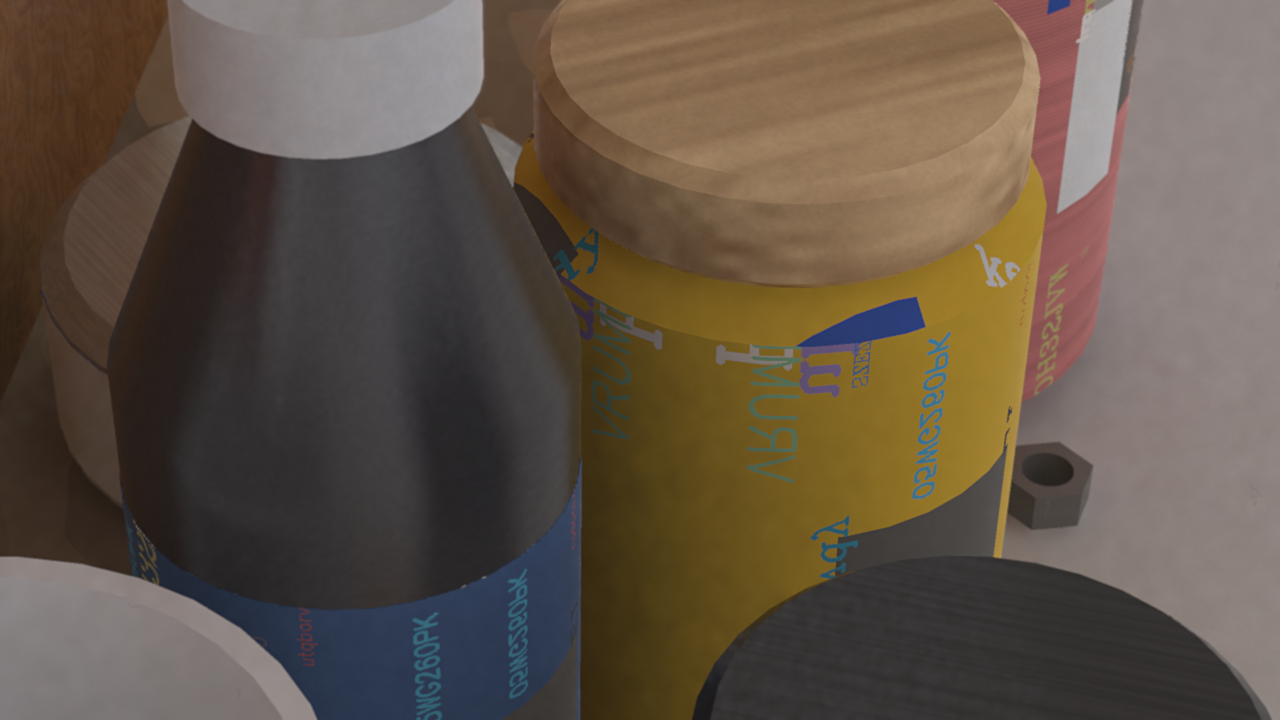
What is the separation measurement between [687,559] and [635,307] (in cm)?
3.6

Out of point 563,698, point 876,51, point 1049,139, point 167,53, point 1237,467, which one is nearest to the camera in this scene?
point 563,698

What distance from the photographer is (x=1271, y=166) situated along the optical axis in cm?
51.9

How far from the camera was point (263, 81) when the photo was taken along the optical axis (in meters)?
0.259

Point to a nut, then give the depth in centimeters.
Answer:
[1048,486], 44.5 centimeters

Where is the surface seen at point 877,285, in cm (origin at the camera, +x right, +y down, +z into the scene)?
(2.7, -0.9, 32.5)

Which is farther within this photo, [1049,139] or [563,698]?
[1049,139]

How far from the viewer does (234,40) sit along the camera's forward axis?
25.7cm

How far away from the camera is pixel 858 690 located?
265mm

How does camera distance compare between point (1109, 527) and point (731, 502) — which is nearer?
point (731, 502)

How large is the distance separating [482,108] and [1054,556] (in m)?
0.154

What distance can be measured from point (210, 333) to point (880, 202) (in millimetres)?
81

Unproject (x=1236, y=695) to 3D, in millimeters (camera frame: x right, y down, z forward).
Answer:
(56, 32, 266)

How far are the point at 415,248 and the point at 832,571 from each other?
93 mm

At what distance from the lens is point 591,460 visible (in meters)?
0.344

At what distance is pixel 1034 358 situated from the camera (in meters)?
0.446

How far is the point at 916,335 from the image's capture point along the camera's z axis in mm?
326

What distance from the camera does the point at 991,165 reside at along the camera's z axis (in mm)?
323
